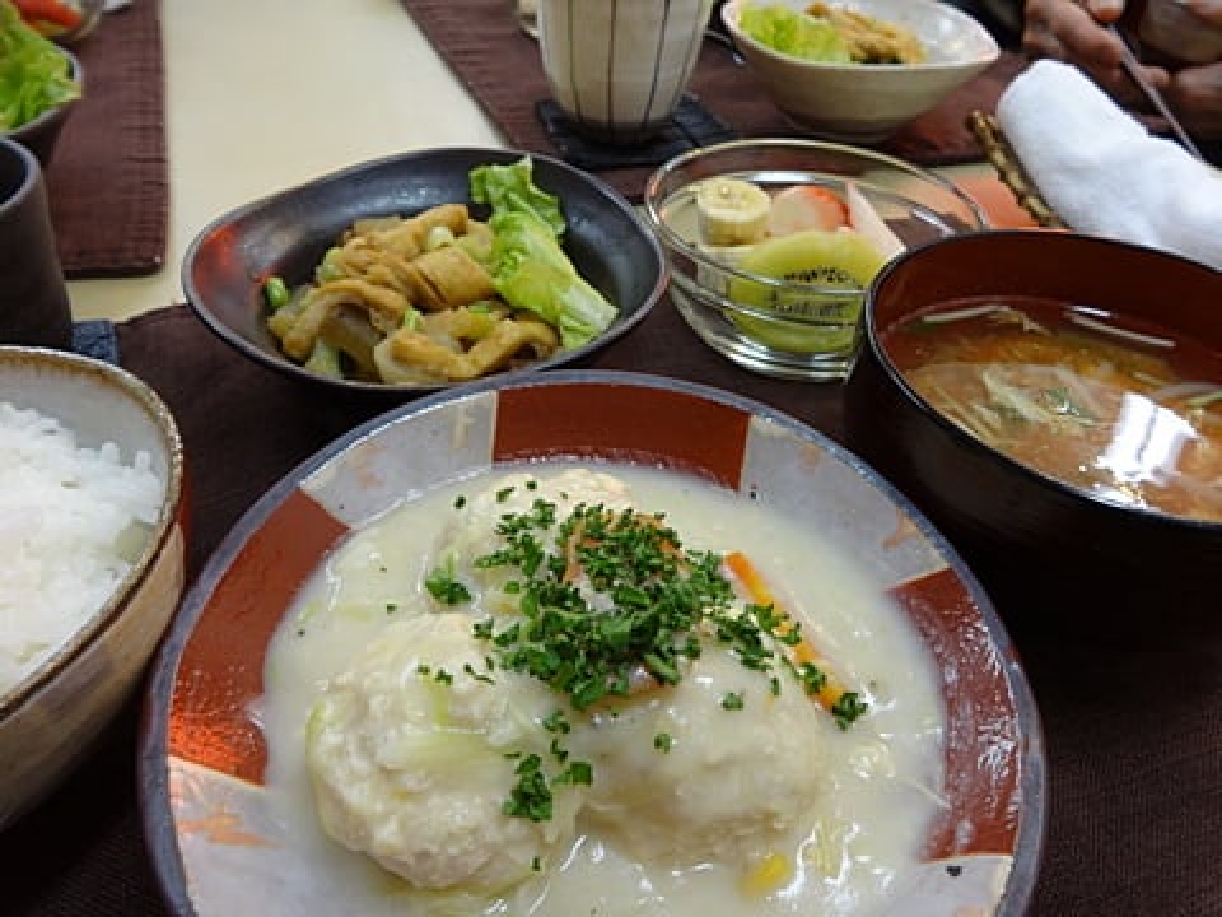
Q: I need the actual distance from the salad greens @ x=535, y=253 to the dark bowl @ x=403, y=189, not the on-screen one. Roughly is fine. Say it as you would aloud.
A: Three inches
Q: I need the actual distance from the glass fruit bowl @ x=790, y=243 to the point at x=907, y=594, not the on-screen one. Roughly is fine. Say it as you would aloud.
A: Six inches
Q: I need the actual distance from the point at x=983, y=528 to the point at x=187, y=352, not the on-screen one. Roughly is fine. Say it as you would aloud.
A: Eleven inches
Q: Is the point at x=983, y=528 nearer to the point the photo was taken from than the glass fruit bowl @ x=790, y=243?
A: Yes
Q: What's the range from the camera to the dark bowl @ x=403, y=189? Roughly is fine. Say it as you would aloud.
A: Twenty-four inches
